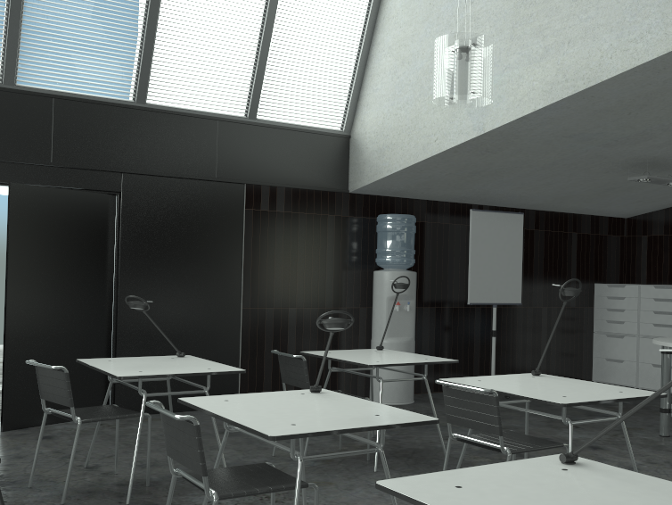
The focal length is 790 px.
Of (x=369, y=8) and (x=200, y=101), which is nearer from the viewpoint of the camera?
(x=200, y=101)

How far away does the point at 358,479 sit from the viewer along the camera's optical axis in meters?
4.58

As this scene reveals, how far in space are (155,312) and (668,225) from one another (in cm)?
599

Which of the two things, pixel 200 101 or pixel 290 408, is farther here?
pixel 200 101

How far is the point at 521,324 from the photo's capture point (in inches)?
343

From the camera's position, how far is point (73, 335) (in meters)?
6.25

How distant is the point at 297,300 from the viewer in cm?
728

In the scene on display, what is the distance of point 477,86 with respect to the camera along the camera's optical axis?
15.1 ft

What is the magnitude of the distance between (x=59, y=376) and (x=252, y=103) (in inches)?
142

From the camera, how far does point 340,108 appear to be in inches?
297

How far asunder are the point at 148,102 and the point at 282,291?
6.53 ft

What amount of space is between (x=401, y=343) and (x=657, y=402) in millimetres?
2674

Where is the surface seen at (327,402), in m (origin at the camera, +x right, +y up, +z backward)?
(-0.03, -0.62, -3.27)

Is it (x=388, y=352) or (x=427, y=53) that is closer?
(x=388, y=352)

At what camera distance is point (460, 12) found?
6.31m

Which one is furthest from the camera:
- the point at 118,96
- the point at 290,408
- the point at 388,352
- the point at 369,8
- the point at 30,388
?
the point at 369,8

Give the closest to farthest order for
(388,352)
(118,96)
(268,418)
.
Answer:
(268,418), (388,352), (118,96)

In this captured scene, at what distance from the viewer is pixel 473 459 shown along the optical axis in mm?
5109

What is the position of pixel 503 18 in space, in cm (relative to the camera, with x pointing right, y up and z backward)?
(124, 174, -586)

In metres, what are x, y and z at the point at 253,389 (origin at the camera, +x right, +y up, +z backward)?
(-0.73, -1.22, -7.06)

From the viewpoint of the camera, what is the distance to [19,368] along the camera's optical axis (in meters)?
5.91

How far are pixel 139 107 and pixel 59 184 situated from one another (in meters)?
0.91

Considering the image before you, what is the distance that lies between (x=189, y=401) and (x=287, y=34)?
14.8 feet
